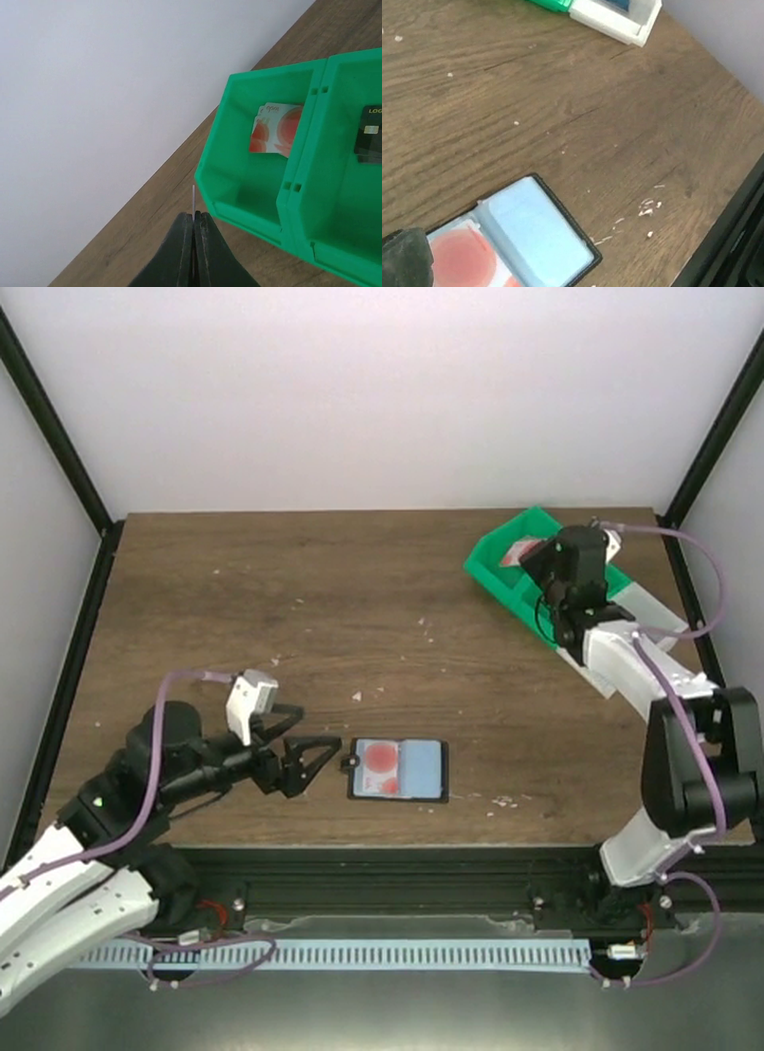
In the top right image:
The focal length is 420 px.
In the left-right direction, the red-circle card at [462, 261] is displaced from the claw by 12.0cm left.
The along-axis distance from the fingertips to the red-circle card at [462, 261] works out to 16.0cm.
